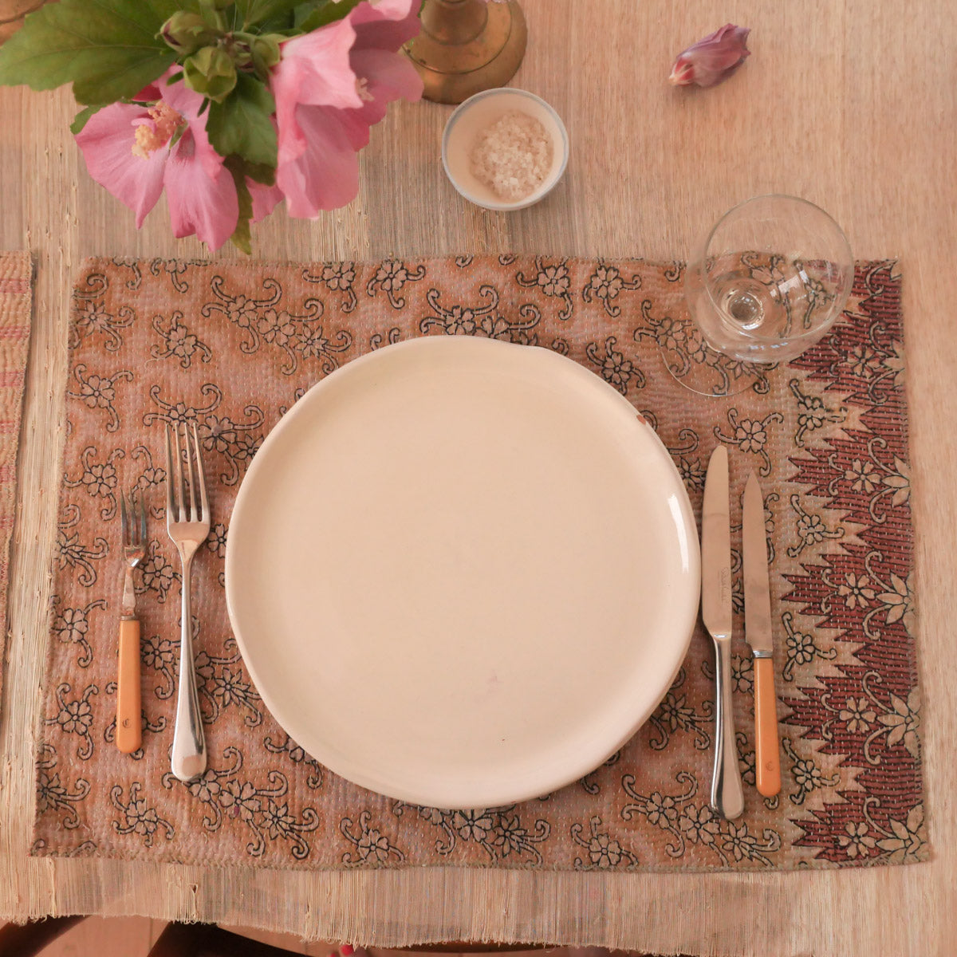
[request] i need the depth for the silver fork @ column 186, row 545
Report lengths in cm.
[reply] 63.6 centimeters
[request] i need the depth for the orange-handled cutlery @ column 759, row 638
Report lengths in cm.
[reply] 62.0 centimeters
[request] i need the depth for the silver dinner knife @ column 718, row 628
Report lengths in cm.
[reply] 61.8 centimeters
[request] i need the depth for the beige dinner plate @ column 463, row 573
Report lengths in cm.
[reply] 62.3 centimeters
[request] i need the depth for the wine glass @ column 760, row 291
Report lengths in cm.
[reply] 64.2 centimeters
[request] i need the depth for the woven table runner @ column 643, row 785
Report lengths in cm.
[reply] 61.9 centimeters
